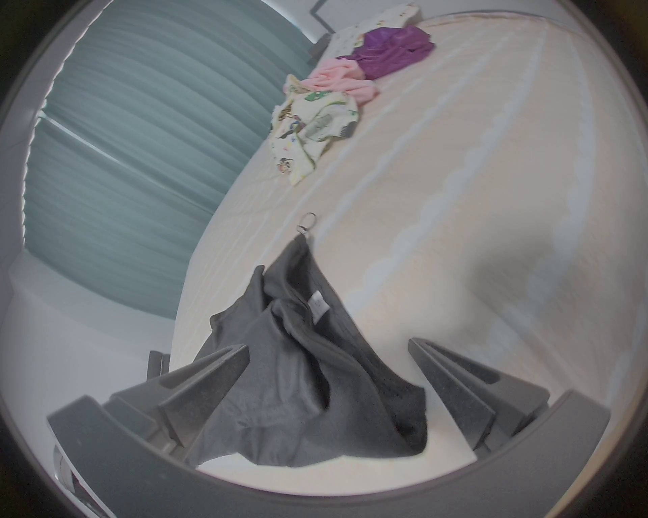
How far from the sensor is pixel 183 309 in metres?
0.628

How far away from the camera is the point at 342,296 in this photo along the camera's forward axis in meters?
0.126

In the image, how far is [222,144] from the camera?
3.707 feet

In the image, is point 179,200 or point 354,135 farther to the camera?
point 179,200

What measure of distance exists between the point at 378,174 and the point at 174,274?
2.189 metres

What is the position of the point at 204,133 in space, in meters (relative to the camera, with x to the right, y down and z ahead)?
(-0.933, -0.988, 1.010)

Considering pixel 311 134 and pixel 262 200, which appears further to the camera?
pixel 262 200

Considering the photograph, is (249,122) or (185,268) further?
(185,268)

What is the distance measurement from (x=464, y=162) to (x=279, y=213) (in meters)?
0.238

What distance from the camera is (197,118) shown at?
0.917m

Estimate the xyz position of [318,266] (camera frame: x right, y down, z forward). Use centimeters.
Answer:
(-0.5, 0.6, 15.5)

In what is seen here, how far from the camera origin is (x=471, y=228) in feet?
0.267

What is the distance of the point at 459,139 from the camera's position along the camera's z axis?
0.103 metres

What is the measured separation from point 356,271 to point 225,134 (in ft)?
5.282

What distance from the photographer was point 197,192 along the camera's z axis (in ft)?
4.105

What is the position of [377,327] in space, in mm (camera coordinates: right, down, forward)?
(33, 41, 99)

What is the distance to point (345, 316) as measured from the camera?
117 millimetres

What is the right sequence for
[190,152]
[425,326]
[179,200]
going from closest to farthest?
[425,326]
[190,152]
[179,200]

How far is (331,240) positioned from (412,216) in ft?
0.235

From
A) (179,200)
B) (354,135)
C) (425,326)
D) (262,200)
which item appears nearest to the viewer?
(425,326)

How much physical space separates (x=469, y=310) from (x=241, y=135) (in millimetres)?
1668

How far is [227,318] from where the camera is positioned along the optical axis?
0.695ft

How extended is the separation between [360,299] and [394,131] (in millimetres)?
183
